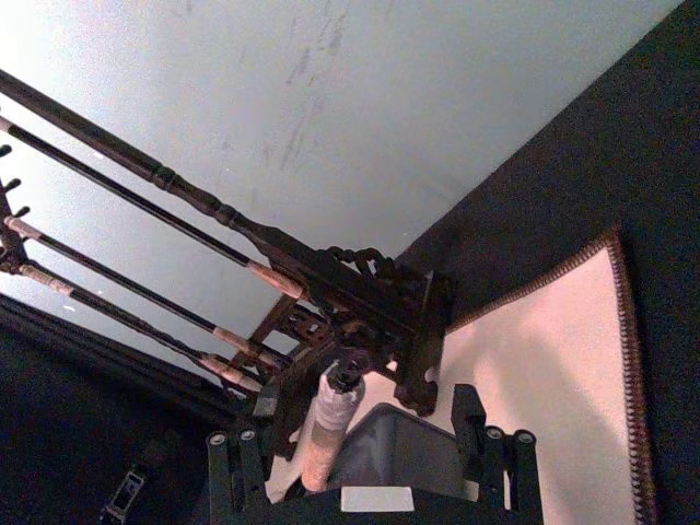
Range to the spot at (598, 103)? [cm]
about 26.3 centimetres

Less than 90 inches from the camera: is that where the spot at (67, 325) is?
yep

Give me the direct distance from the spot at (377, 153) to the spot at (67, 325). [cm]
about 100.6 centimetres

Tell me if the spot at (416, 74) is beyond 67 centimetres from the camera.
nope

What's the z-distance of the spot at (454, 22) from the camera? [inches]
about 11.4 inches

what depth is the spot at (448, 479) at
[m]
about 0.193 metres

